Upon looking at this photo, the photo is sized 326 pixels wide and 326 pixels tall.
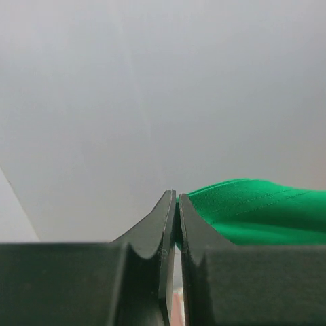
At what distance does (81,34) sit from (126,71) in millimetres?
129

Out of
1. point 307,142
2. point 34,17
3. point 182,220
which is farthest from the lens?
point 307,142

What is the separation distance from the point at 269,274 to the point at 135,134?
70.9 centimetres

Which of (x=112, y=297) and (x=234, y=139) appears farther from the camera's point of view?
(x=234, y=139)

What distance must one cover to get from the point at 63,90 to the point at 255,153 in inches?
22.34

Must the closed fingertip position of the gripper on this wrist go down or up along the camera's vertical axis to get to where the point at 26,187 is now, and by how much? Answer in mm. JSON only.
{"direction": "down", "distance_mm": 44}

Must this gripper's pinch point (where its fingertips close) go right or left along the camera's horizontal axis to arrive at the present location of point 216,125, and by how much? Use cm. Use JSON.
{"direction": "right", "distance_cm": 14.6}

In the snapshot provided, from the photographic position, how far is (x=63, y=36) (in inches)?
24.44

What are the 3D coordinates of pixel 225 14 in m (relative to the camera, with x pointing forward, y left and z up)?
(0.660, -0.158, 0.373)

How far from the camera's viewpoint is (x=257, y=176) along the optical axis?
836 millimetres

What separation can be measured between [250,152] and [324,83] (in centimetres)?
30.1

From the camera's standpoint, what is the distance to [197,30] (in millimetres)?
664

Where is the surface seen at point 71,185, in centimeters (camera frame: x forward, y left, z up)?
(74.0, 24.9, -6.0)

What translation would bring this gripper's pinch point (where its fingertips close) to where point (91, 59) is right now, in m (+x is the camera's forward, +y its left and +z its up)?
(0.499, 0.178, 0.268)

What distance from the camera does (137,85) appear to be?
687 mm

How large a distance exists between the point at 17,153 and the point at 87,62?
28.9 cm

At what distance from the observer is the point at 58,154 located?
0.71m

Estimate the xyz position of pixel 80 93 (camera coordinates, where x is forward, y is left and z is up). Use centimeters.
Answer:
(67.0, 20.3, 17.0)

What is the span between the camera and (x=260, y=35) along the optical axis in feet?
2.27

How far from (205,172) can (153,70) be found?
12.89 inches

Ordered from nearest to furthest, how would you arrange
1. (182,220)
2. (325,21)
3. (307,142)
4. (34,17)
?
1. (182,220)
2. (34,17)
3. (325,21)
4. (307,142)

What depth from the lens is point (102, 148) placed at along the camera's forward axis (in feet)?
2.38

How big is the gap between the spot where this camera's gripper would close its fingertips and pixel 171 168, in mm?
631

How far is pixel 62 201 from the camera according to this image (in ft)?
2.46

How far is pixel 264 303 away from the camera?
0.093 feet

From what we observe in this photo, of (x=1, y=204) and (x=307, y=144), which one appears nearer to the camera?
(x=1, y=204)
